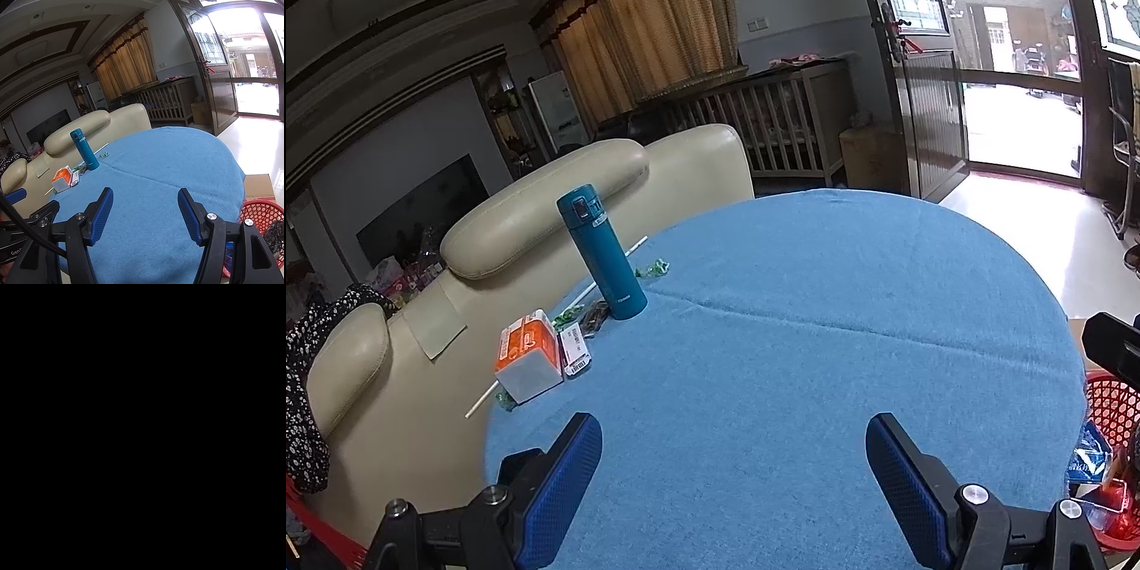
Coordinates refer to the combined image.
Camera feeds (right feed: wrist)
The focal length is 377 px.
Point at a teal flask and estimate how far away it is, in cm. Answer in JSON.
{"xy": [603, 254], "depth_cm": 50.7}
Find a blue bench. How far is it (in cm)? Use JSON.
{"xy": [824, 337], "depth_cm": 41.6}
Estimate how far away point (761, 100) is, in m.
1.888
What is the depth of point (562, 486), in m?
0.084
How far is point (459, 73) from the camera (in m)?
2.542
